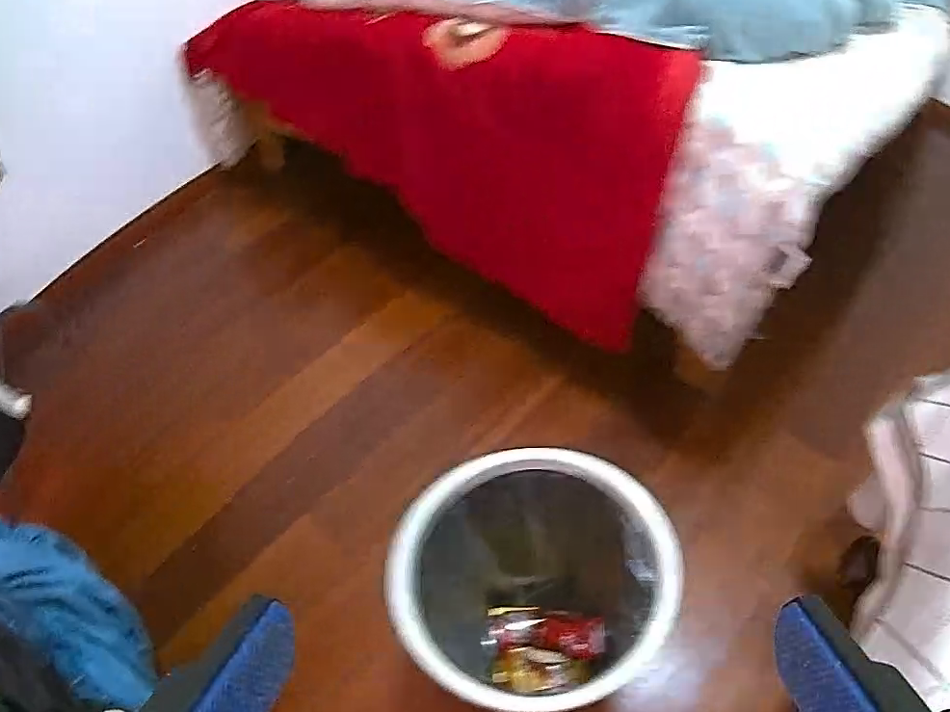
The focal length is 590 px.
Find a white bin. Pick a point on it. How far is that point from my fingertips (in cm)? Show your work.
Where the fingertips would meet: pixel (530, 582), depth ≈ 13.1 cm
White bin: pixel (534, 579), depth ≈ 71.2 cm
Forward = object depth - fingertip depth = 71.2 - 13.1 = 58.1 cm
Right of the fingertips ≈ 0.3 cm
Down from the fingertips ≈ 15.1 cm
Straight-line distance = sqrt(forward^2 + right^2 + down^2) = sqrt(58.1^2 + 0.3^2 + 15.1^2) = 60.0 cm
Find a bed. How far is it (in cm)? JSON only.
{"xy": [527, 92], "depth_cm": 71.1}
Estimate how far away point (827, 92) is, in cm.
65.5
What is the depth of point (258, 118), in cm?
135.8
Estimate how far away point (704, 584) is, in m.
0.754
